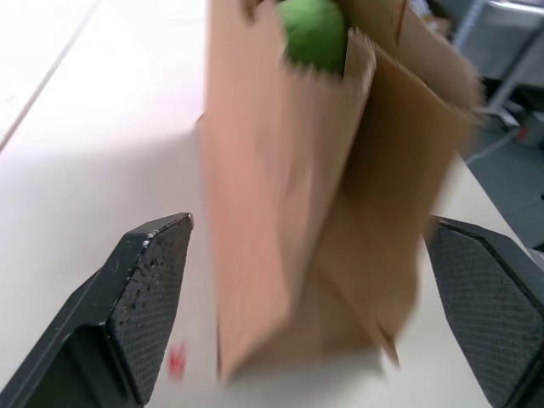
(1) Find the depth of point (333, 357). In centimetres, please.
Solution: 17.0 cm
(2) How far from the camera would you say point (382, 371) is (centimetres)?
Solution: 16.7 cm
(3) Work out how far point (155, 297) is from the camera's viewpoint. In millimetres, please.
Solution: 72 mm
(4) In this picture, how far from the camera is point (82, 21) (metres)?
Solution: 0.382 m
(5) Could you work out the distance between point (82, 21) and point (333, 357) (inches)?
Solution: 17.2 in
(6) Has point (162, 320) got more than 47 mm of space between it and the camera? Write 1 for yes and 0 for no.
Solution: 1
